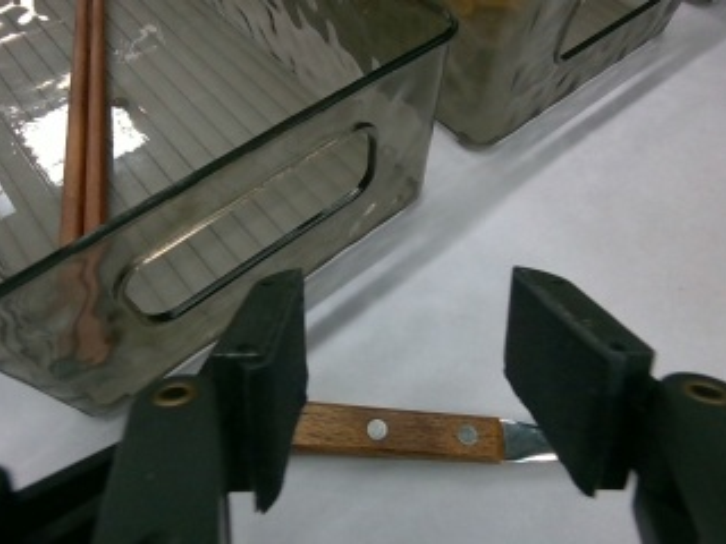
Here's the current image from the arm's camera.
foreground pick, point (668, 264) vs the fork at (402, 434): The fork at (402, 434)
point (309, 309)-point (640, 184) closer to camera: Point (309, 309)
depth at point (182, 411): 7 cm
sensor-to-point (400, 411) distance: 15 cm
point (432, 479) depth value: 15 cm
line length point (400, 411) to point (432, 479): 2 cm
Distance (the fork at (402, 434), point (668, 264)): 13 cm
depth at point (516, 483): 15 cm
